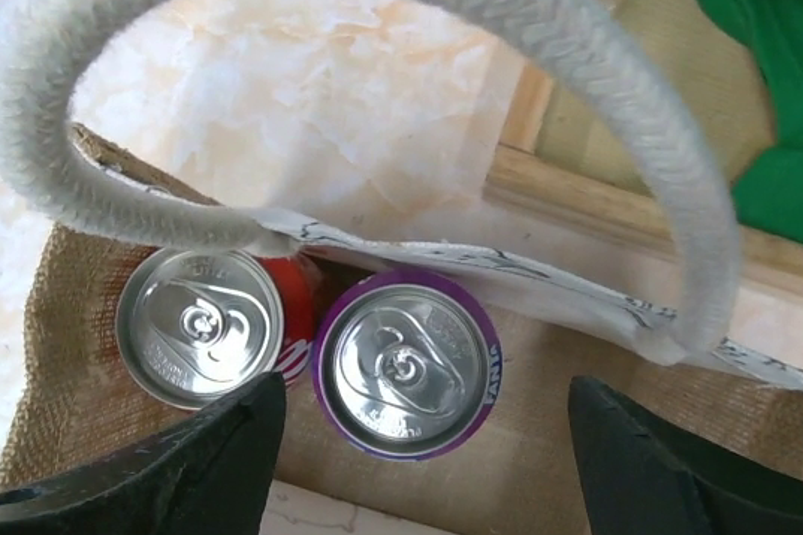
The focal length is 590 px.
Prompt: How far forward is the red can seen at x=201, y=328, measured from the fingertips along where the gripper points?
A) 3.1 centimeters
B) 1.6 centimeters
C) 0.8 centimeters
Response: A

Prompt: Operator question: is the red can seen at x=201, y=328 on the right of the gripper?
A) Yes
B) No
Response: B

